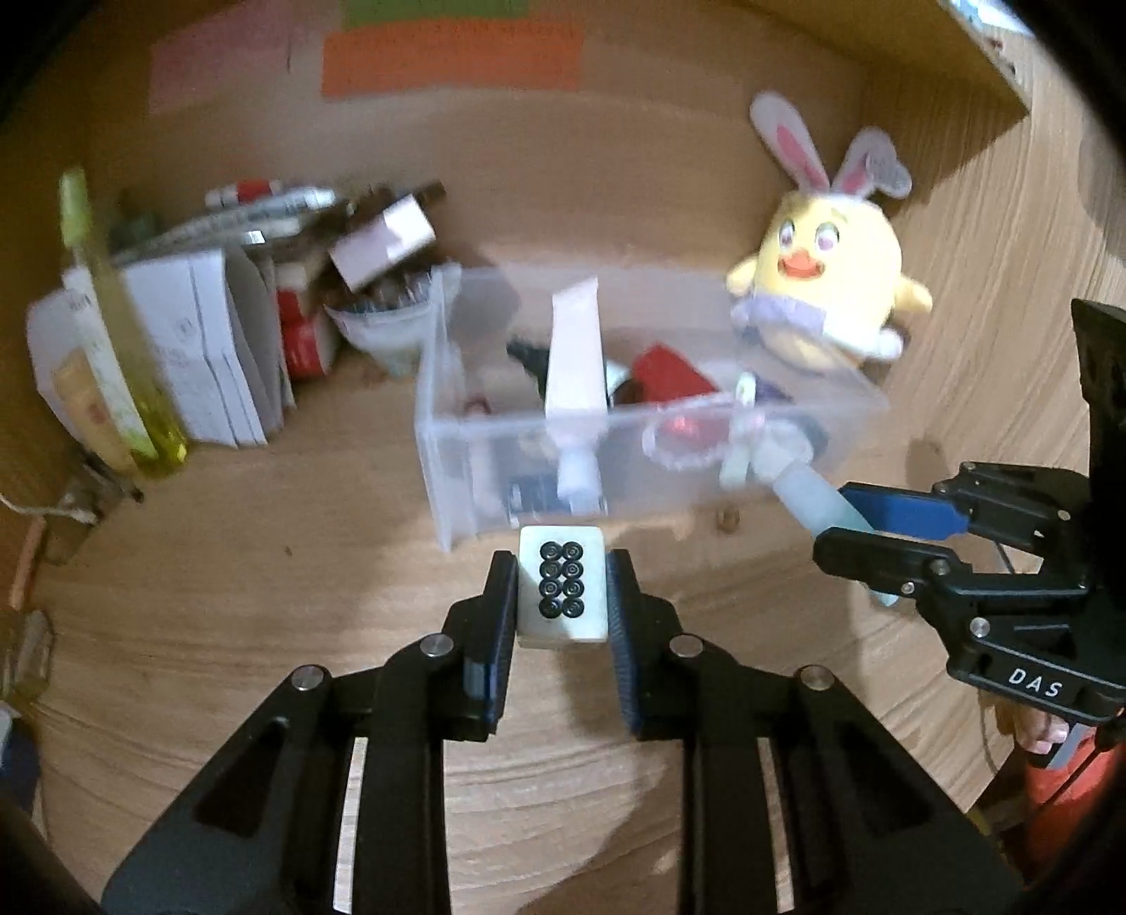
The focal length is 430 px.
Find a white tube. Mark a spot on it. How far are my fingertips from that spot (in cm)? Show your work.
Where the fingertips would meet: at (561, 567), depth ~ 13.1 cm
White tube: at (576, 369), depth ~ 24.0 cm
Ahead = object depth - fingertip depth = 24.0 - 13.1 = 10.9 cm
Right of the fingertips ~ 0.8 cm
Down from the fingertips ~ -8.2 cm
Total distance = sqrt(ahead**2 + right**2 + down**2) = sqrt(10.9**2 + 0.8**2 + (-8.2)**2) = 13.7 cm
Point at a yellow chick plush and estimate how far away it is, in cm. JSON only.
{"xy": [823, 277], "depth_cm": 29.3}
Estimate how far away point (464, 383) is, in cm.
29.4
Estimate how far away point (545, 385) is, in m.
0.267
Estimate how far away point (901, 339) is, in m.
0.328
